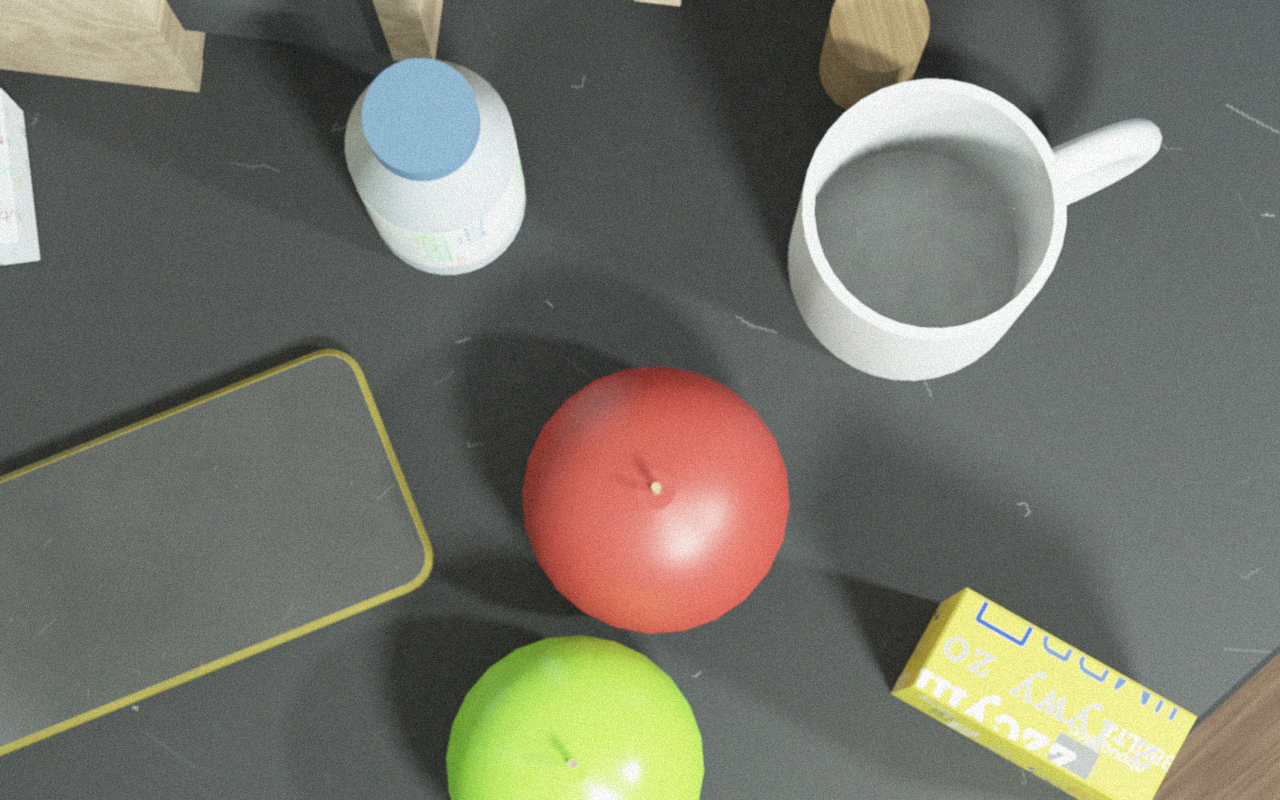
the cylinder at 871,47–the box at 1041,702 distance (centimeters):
18.7
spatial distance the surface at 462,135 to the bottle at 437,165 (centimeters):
1.0
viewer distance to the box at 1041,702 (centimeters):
94.6
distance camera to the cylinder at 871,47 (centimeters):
98.6
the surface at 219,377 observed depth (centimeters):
104.0
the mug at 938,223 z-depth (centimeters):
104.0
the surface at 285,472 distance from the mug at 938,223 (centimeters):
20.3
